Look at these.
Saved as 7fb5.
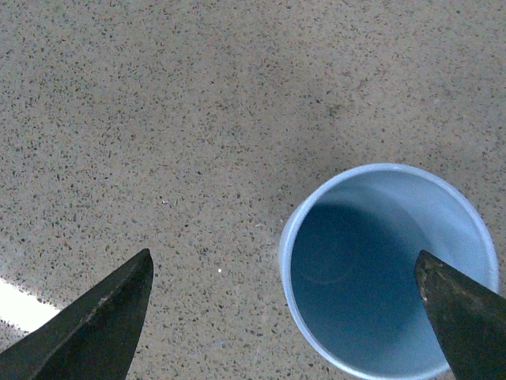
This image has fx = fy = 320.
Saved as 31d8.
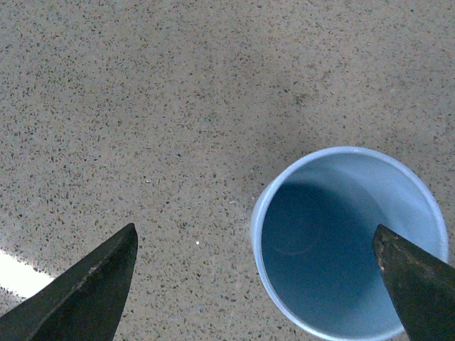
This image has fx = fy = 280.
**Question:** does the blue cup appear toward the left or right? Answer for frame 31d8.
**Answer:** right

